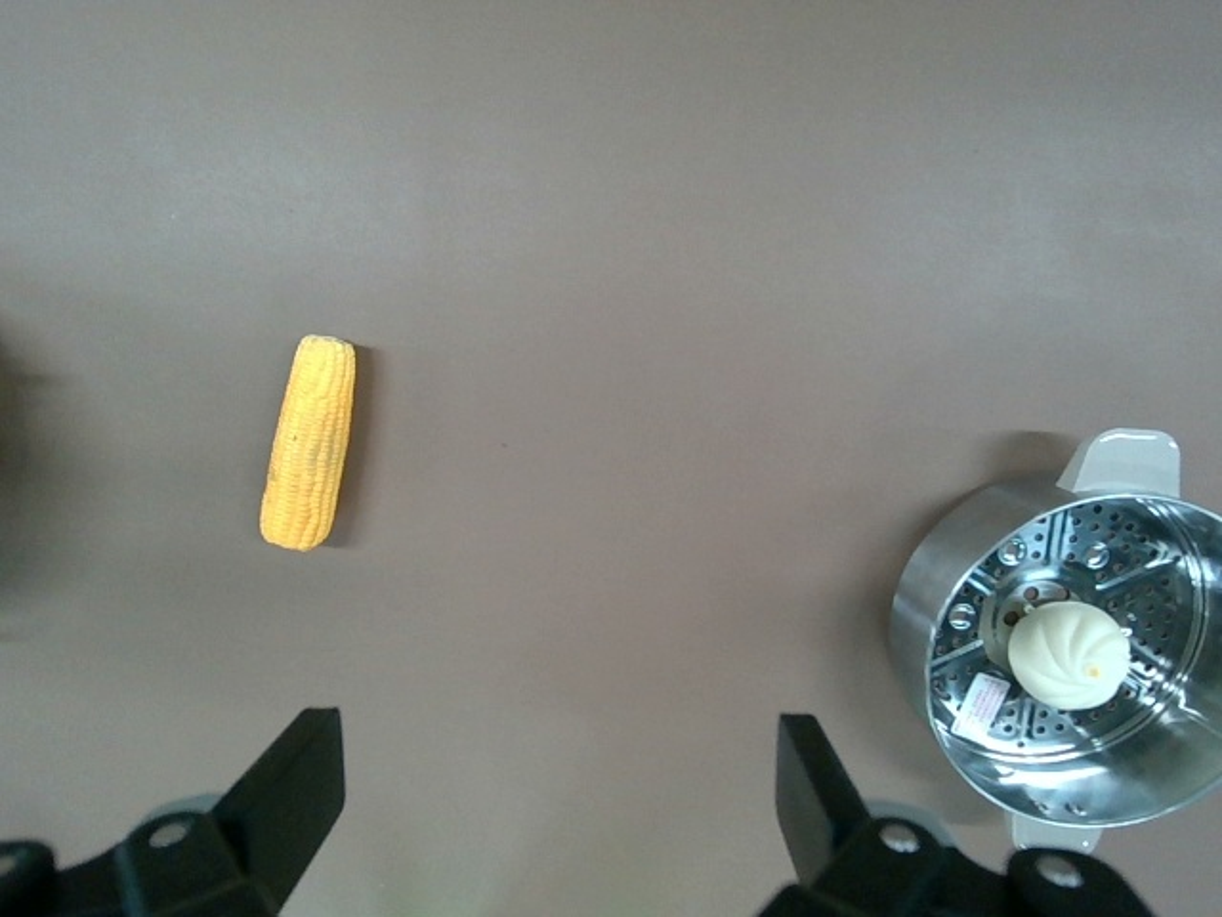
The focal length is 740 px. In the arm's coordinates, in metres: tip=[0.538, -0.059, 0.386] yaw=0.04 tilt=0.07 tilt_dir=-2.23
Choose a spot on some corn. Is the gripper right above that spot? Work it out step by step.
Corn: at (316, 411)
Spot straight below the gripper: (618, 454)
Error right in the image ≈ -0.206 m
Error up in the image ≈ 0.038 m
Image right, in the arm's axes = (cos(yaw), sin(yaw)) = (cos(0.04), sin(0.04)) = (0.999, 0.040)
Image up, in the arm's axes = (-sin(yaw), cos(yaw)) = (-0.040, 0.999)
Move = error right × image right + error up × image up = -0.206 × (0.999, 0.040) + 0.038 × (-0.040, 0.999) = (-0.207, 0.030) m
New position = tip + move = (0.538, -0.059) + (-0.207, 0.030) = (0.331, -0.029) m
Distance to move = √((-0.207)² + 0.030²) = 0.209 m
Lined up (within 0.02 m)? 0.209 ≥ 0.02, so no
